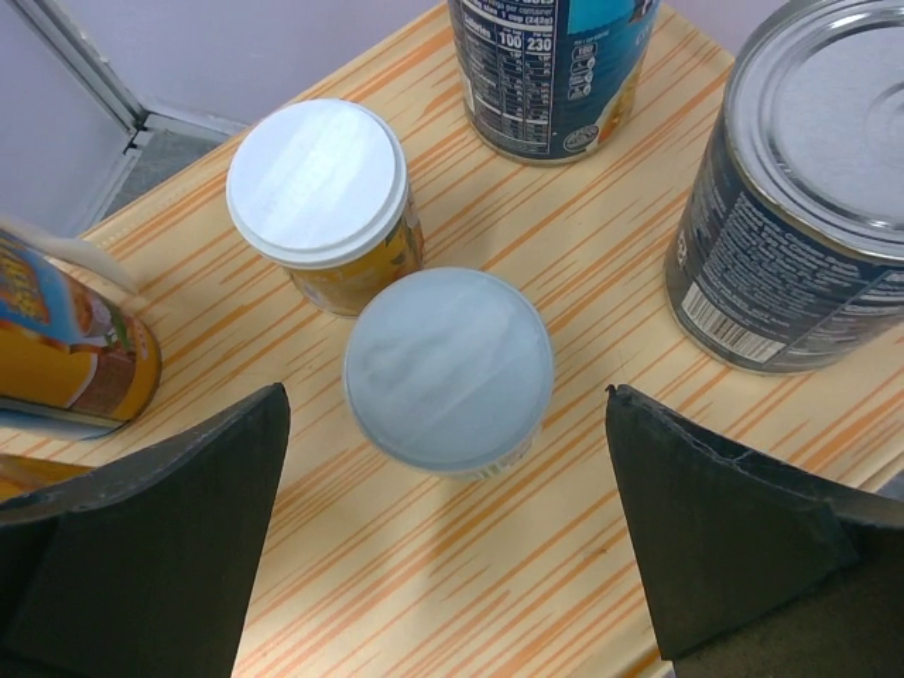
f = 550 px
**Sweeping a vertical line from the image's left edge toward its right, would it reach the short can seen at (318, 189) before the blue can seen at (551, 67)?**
yes

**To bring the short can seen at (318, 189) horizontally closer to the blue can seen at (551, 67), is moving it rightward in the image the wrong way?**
no

